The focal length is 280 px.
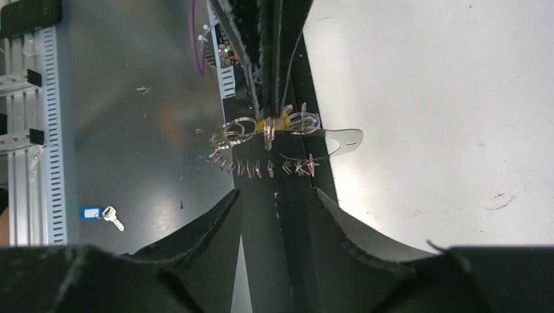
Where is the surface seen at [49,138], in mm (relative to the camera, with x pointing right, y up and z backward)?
(-456, 41, -559)

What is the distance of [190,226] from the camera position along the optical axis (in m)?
0.092

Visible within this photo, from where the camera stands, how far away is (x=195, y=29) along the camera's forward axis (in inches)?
20.96

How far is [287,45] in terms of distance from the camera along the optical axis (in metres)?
0.125

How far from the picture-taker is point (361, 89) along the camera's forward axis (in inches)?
18.35

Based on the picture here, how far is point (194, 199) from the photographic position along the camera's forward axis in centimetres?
49.0

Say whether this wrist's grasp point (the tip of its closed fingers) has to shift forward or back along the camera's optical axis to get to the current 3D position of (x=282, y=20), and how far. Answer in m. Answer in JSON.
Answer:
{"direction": "back", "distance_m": 0.034}

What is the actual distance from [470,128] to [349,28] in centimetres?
25.3

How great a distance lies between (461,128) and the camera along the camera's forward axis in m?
0.432

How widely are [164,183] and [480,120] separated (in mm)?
530

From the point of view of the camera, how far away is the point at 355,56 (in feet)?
1.558

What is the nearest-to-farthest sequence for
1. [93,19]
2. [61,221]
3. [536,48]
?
[536,48], [61,221], [93,19]

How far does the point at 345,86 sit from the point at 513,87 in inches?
9.90

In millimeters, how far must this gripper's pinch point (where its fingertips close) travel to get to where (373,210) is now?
332

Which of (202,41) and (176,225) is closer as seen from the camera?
(176,225)

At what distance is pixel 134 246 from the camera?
498mm

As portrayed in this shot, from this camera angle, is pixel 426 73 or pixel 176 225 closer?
pixel 426 73

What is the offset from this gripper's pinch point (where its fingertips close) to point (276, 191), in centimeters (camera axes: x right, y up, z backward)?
(0.0, -3.6, -31.8)

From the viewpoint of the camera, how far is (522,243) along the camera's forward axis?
1.309ft

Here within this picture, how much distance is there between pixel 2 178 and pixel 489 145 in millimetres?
968

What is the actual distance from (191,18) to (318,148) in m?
0.351

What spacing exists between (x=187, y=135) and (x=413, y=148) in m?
0.383

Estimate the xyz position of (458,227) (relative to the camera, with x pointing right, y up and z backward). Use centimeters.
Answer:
(27.0, -10.2, -41.5)

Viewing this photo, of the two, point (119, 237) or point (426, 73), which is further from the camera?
point (119, 237)

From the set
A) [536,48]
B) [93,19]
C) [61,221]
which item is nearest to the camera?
[536,48]

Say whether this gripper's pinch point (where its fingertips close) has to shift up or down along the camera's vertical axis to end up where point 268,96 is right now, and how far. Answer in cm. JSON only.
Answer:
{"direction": "up", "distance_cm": 5.0}

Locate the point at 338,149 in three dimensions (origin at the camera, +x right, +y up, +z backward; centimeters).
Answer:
(9.9, 1.6, -46.0)
